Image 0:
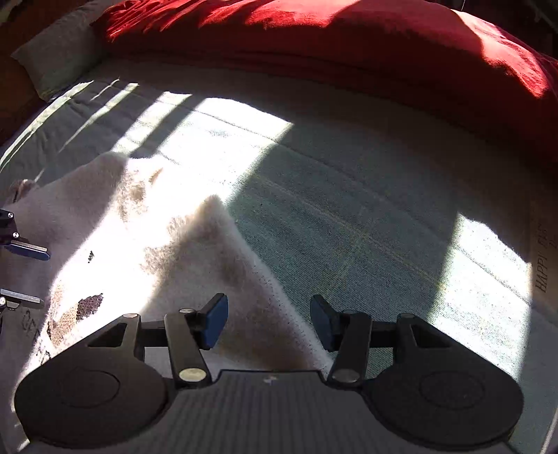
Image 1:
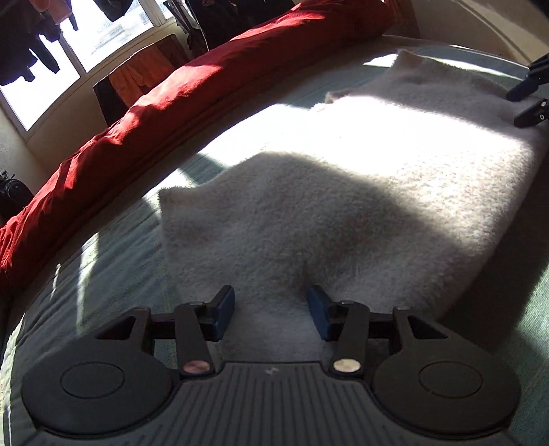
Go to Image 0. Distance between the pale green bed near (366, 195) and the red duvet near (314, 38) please I get 12.3 inches.
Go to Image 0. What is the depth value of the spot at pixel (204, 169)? It's 11.4 inches away.
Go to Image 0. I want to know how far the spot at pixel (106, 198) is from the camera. About 10.9 inches.
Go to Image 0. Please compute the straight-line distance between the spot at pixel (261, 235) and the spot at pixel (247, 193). That's roughly 2.1 inches.
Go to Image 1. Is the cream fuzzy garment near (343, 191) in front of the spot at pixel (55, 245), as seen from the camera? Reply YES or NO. YES
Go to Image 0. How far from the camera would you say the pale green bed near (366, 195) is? Its depth is about 9.6 inches.
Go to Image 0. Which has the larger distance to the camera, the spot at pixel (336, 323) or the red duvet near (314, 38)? The red duvet near (314, 38).
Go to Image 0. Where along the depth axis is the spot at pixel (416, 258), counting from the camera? Depth: 8.3 inches.
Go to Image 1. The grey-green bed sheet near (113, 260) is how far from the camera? Around 13.8 inches.
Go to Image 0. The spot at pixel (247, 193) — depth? About 10.3 inches.
